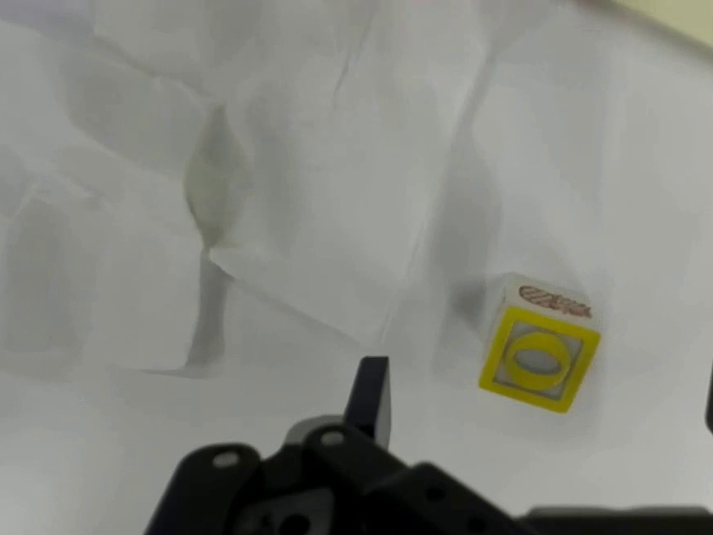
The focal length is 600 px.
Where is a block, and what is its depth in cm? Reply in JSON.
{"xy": [544, 339], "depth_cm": 18.1}
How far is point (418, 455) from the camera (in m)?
0.237
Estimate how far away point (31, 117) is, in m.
0.190
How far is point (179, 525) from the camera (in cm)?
9.1
